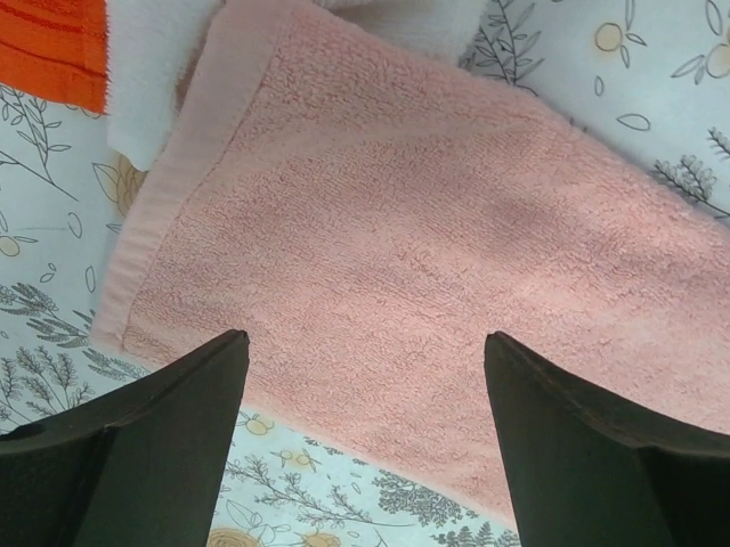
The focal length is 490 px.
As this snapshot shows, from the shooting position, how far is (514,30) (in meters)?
0.15

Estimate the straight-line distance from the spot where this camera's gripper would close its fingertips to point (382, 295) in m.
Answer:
0.05

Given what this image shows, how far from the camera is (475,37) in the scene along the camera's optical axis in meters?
0.16

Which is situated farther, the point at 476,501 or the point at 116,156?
the point at 476,501

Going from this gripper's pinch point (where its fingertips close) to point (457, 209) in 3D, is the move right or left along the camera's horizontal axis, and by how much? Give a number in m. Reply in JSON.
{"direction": "right", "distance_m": 0.034}

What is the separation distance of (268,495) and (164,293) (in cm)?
13.1

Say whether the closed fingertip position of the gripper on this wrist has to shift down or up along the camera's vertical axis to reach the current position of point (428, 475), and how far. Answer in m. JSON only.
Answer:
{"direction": "down", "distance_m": 0.080}

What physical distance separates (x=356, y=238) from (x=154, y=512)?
118 millimetres

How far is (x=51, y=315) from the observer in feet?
0.72

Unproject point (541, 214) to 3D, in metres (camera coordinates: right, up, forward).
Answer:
(0.063, 0.021, 0.175)

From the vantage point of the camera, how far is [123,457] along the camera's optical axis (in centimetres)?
7.7

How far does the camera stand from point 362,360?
0.696 ft

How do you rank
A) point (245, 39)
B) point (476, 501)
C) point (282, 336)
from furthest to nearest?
1. point (476, 501)
2. point (282, 336)
3. point (245, 39)

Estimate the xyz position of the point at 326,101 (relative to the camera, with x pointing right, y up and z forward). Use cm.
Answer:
(-1.2, 5.5, 15.9)

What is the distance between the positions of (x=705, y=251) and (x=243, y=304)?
0.17m

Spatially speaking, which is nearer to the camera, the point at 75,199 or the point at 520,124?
the point at 520,124

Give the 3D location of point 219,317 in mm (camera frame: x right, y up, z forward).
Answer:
(-61, -19, 207)

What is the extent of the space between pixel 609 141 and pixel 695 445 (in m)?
0.13

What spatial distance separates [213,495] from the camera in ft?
0.40

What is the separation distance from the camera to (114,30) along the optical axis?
16.1 centimetres

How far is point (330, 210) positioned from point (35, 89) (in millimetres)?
108

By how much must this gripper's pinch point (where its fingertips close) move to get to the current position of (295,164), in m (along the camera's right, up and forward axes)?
(-0.025, 0.059, 0.025)

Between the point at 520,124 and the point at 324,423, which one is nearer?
the point at 520,124

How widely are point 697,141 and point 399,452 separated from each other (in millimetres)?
178

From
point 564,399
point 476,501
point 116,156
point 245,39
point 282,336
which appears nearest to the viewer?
point 564,399

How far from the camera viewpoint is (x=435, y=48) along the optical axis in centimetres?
15.7

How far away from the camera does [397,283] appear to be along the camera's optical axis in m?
0.19
